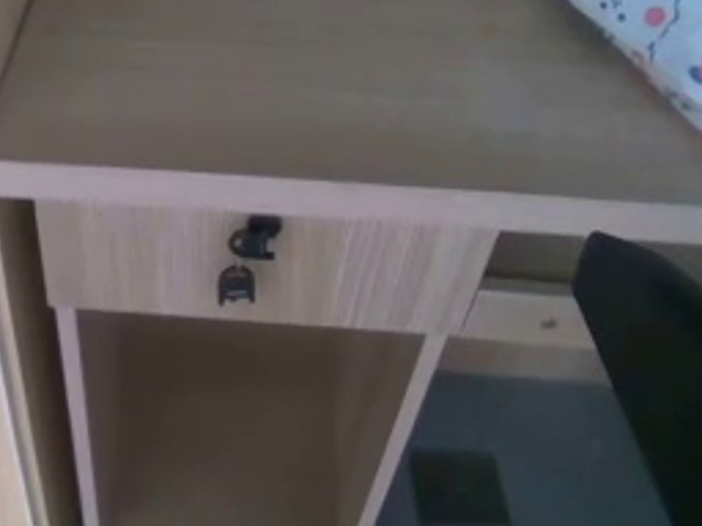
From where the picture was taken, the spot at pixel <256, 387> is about 1100 mm away.
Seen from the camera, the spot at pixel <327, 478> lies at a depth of 1039 mm.
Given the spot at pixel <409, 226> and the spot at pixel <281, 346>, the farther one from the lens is the spot at pixel <281, 346>.
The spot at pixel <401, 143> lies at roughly 574 mm from the camera.
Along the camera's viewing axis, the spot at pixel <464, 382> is 1295 mm out.
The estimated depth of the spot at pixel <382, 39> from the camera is 644 mm.
